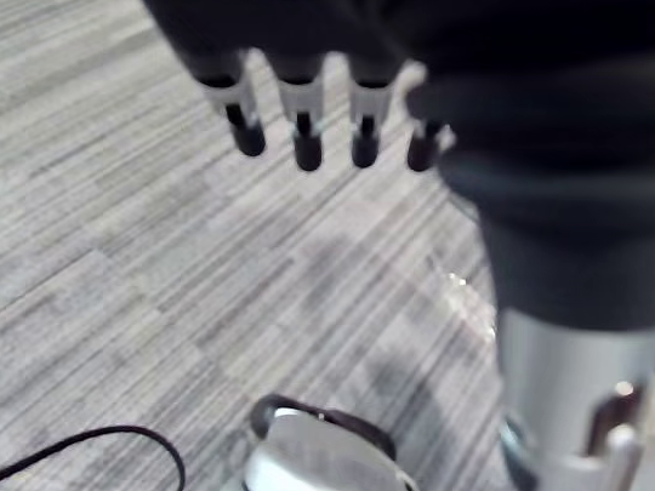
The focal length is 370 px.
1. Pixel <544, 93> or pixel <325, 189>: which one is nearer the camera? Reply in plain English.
Of pixel <544, 93> and pixel <325, 189>, the camera is closer to pixel <544, 93>.
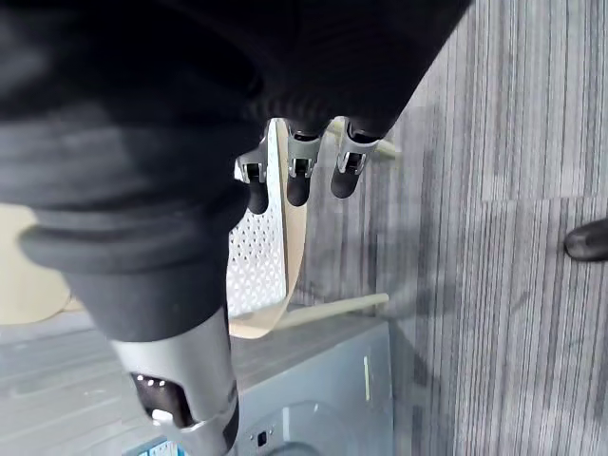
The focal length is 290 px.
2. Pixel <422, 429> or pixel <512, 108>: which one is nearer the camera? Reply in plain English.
Of pixel <422, 429> and pixel <512, 108>, the camera is closer to pixel <512, 108>.
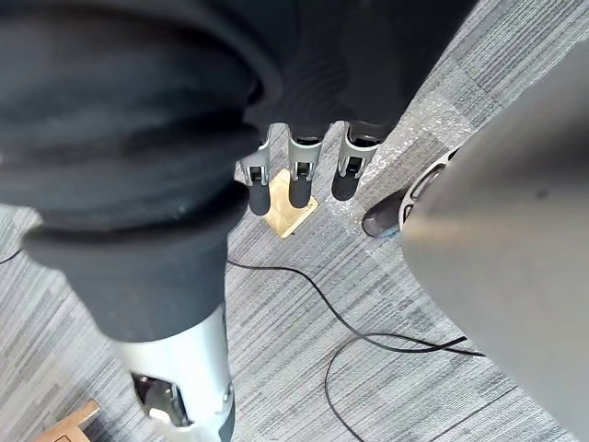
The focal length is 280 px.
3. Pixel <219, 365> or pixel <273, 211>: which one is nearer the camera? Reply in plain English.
Of pixel <219, 365> and pixel <273, 211>, the camera is closer to pixel <219, 365>.
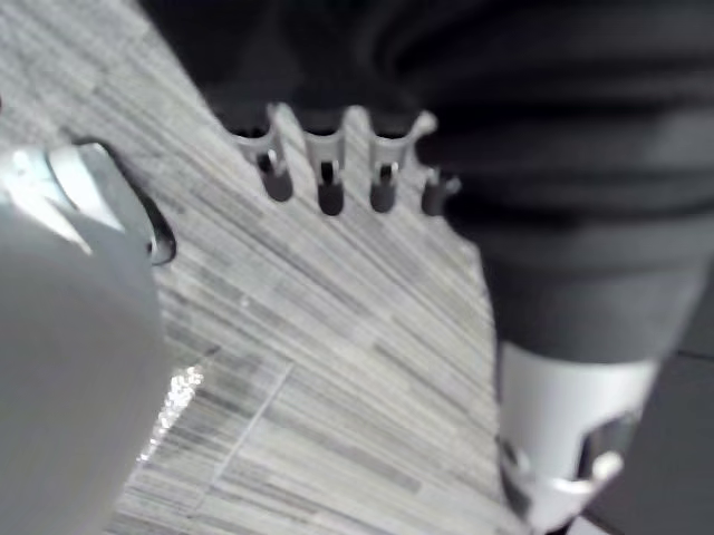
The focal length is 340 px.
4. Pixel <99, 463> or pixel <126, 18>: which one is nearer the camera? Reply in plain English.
Of pixel <99, 463> and pixel <126, 18>, the camera is closer to pixel <99, 463>.
